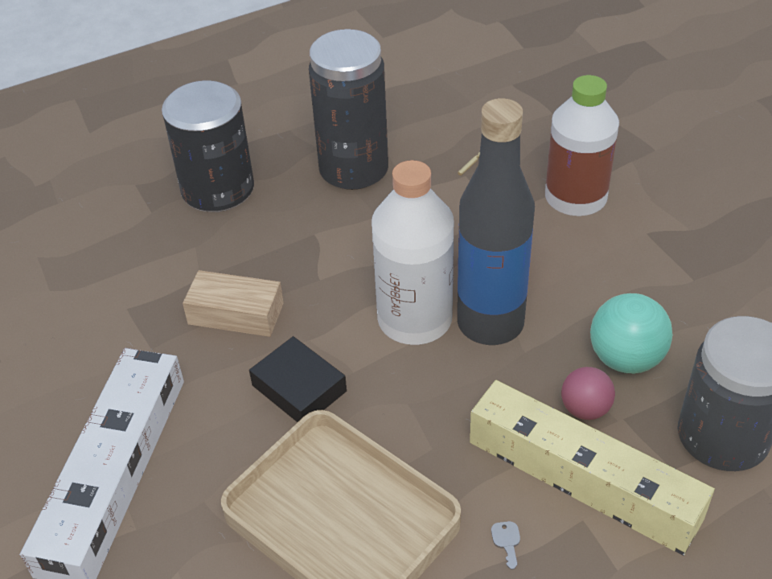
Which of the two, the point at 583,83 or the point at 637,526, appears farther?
the point at 583,83

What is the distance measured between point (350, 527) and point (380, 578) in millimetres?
48

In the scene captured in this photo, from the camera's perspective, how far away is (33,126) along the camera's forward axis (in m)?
1.175

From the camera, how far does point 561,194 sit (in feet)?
3.403

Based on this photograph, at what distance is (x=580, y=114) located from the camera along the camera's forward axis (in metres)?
0.979

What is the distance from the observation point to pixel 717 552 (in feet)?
2.619

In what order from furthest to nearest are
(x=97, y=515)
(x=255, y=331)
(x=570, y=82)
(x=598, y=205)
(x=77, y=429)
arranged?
(x=570, y=82)
(x=598, y=205)
(x=255, y=331)
(x=77, y=429)
(x=97, y=515)

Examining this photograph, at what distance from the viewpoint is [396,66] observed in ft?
4.028

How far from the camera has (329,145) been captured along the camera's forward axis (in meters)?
1.045

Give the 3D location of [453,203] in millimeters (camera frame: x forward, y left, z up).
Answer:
(1067, -66, 85)

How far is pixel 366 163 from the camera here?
1058 mm

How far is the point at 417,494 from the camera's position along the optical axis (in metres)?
0.837

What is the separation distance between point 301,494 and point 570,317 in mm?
291

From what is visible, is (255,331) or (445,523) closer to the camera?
(445,523)

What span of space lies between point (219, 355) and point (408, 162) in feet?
0.804

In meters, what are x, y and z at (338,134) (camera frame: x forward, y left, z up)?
(1.030, 0.046, 0.147)

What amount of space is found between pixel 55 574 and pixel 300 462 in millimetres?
200
